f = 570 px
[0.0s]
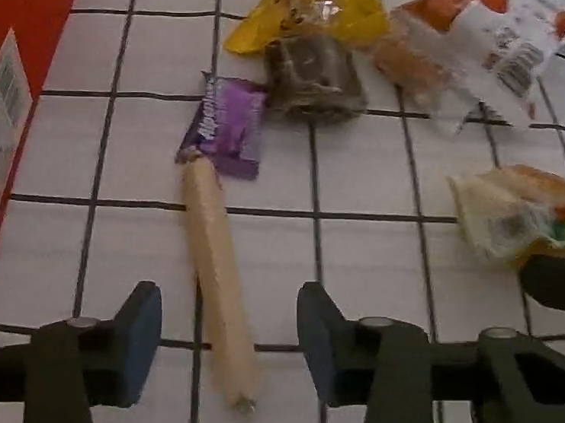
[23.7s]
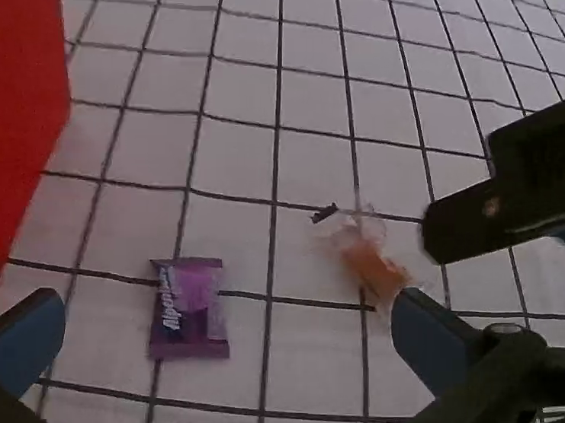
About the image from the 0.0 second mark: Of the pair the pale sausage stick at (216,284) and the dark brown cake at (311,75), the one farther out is the dark brown cake.
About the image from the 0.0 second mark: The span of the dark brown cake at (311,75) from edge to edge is 32 millimetres.
